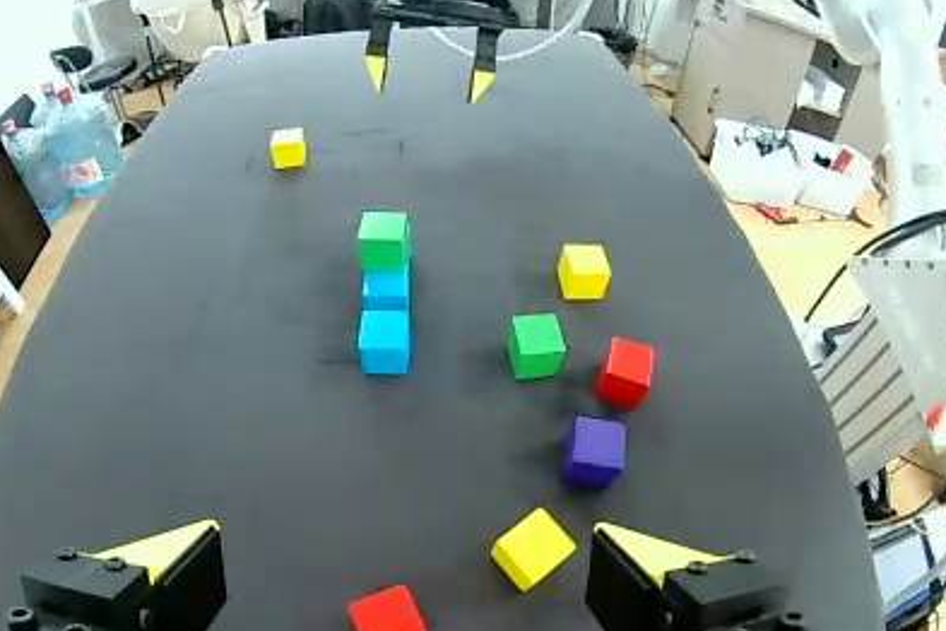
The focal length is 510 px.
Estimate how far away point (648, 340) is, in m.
0.344
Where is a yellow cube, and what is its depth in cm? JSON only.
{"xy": [533, 545], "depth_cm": 23.6}
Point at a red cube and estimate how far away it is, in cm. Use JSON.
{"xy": [388, 622], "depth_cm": 21.7}
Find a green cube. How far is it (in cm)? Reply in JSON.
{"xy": [537, 348], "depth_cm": 30.8}
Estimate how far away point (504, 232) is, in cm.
41.7
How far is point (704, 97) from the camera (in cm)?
167.9
